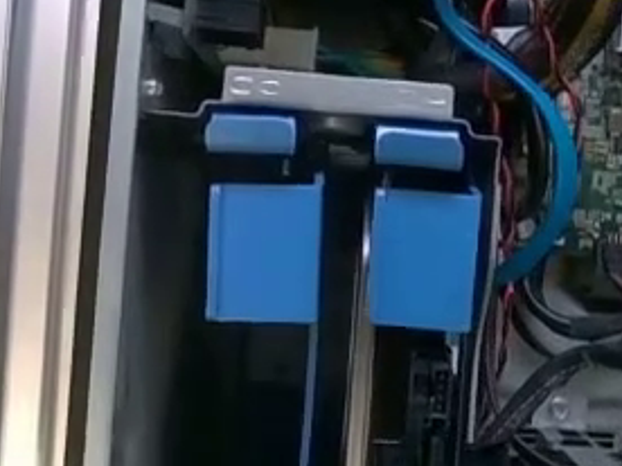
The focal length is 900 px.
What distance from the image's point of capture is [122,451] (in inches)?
6.98

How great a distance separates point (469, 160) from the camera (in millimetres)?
174

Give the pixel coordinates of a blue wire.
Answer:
(557, 138)

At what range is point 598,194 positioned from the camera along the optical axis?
307mm

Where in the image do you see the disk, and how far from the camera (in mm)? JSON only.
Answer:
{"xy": [352, 406], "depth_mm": 178}

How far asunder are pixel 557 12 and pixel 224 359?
147 mm

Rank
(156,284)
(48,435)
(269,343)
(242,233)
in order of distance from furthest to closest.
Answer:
(48,435) → (269,343) → (156,284) → (242,233)

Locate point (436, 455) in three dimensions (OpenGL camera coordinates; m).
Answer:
(0.025, -0.044, -0.176)

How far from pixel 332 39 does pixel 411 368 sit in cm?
15.8

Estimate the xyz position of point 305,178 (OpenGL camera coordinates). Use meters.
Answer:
(-0.001, 0.011, -0.176)

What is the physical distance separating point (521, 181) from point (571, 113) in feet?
0.281

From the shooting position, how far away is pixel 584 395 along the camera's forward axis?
0.321 m

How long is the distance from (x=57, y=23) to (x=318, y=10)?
0.318ft

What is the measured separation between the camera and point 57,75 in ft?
1.066

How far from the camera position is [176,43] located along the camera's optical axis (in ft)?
0.595

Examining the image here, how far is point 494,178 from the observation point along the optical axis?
171mm

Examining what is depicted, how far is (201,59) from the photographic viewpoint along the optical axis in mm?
191

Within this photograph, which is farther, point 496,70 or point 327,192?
point 496,70

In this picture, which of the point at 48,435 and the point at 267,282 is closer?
the point at 267,282
